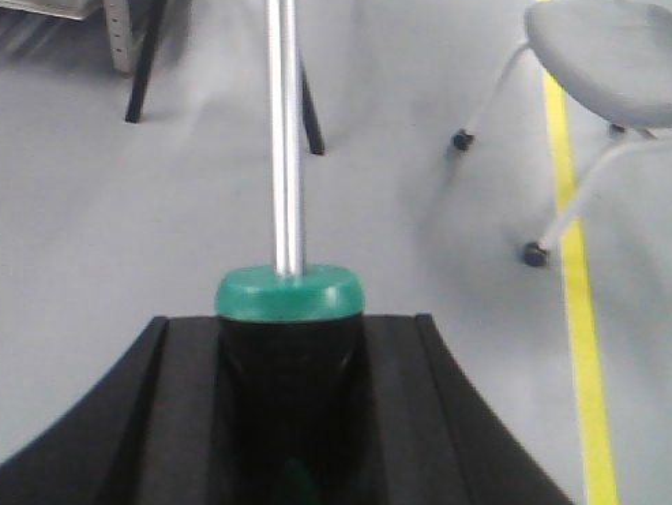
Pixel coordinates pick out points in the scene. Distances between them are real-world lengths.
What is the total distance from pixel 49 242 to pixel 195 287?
0.370m

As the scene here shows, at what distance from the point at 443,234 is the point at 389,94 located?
1.969 ft

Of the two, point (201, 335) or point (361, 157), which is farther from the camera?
point (361, 157)

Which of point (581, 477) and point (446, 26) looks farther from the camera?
point (446, 26)

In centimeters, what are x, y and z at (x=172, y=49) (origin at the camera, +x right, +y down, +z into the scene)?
(-53.6, -66.5, 213.8)

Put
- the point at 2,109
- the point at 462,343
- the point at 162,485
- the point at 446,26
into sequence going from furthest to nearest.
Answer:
the point at 446,26 > the point at 2,109 > the point at 462,343 > the point at 162,485

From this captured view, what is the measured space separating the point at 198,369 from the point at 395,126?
6.272ft

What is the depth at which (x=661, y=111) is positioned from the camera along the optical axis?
53.57 inches

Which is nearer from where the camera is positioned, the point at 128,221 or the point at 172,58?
the point at 128,221

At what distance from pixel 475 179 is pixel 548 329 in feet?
1.600

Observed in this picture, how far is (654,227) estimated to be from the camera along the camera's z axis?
178.7 centimetres

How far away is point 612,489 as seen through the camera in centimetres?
129.3

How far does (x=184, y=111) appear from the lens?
1922 mm

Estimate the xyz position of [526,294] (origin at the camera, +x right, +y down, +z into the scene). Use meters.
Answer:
(0.432, 0.092, 1.581)

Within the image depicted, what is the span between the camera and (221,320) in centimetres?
10.5

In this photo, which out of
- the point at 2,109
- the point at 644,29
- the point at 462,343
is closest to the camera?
the point at 462,343

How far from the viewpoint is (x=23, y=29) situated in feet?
6.986

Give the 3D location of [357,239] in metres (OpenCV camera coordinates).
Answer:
(0.053, -0.032, 1.632)

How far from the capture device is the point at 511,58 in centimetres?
172.7

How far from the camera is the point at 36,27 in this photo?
7.032ft

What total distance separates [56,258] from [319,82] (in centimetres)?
99.1

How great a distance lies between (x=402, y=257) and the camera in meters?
1.609

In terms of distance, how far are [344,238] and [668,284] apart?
76.4 cm
